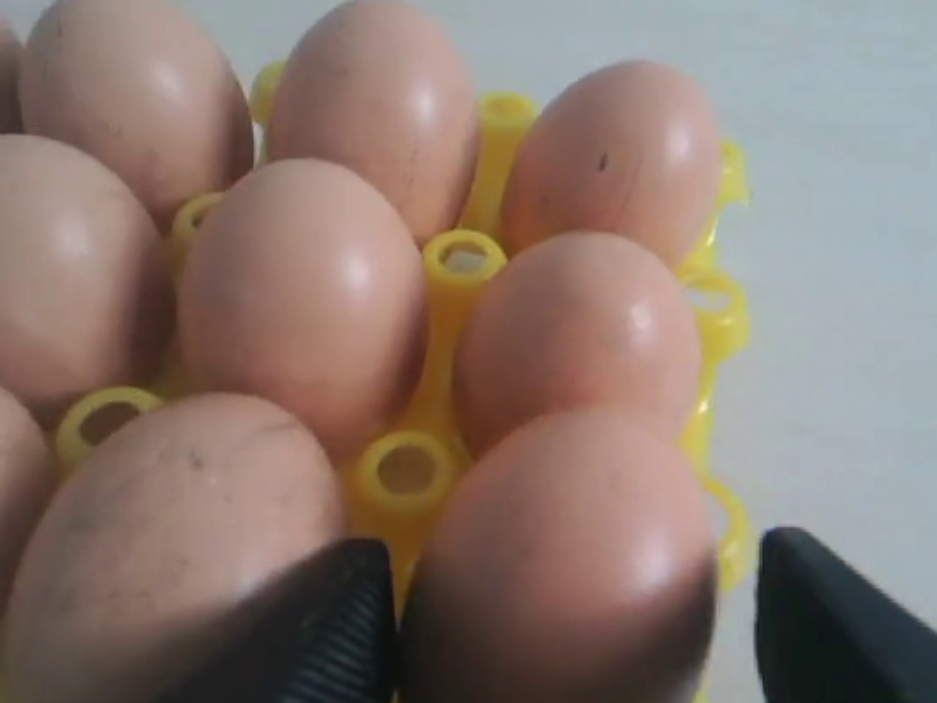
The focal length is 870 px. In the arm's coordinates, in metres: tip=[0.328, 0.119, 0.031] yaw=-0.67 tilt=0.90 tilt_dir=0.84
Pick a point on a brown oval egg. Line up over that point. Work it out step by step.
Brown oval egg: pixel (374, 99)
Going straight down, the gripper lands at: (571, 601)
Offset right in the picture ≈ -0.037 m
Offset up in the picture ≈ 0.089 m
Picture right, in the arm's axes = (cos(yaw), sin(yaw)) = (cos(-0.67), sin(-0.67)) = (0.784, -0.621)
Picture up, in the arm's axes = (-sin(yaw), cos(yaw)) = (0.621, 0.784)
Move = offset right × picture right + offset up × picture up = -0.037 × (0.784, -0.621) + 0.089 × (0.621, 0.784) = (0.026, 0.093) m
Goal = tip + move = (0.328, 0.119) + (0.026, 0.093) = (0.354, 0.212) m
Distance to move = √(0.026² + 0.093²) = 0.097 m
Lined up before the move (within 0.02 m)? 0.097 ≥ 0.02, so no
